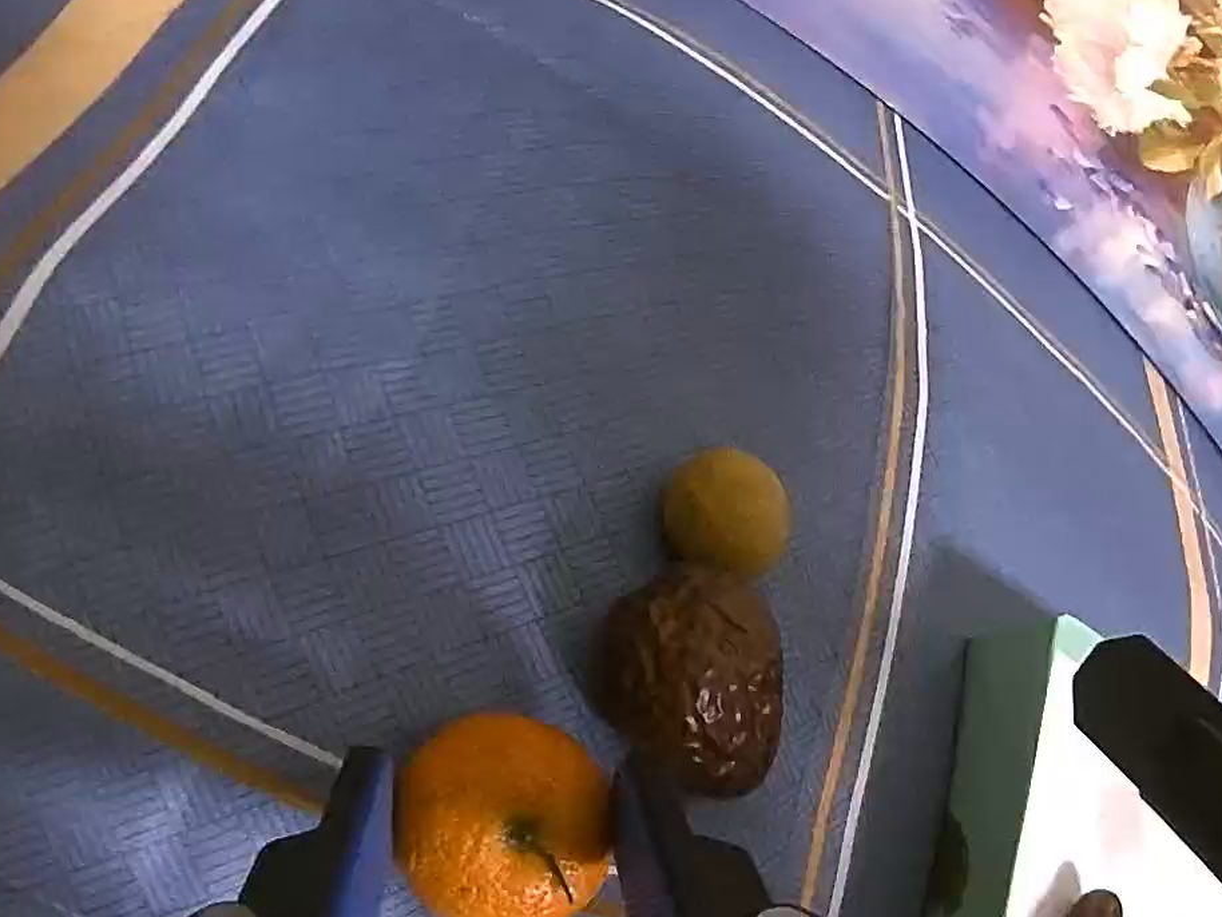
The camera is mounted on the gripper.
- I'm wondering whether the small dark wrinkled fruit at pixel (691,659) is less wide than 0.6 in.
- No.
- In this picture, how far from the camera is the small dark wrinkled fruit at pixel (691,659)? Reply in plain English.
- That's 5 in.
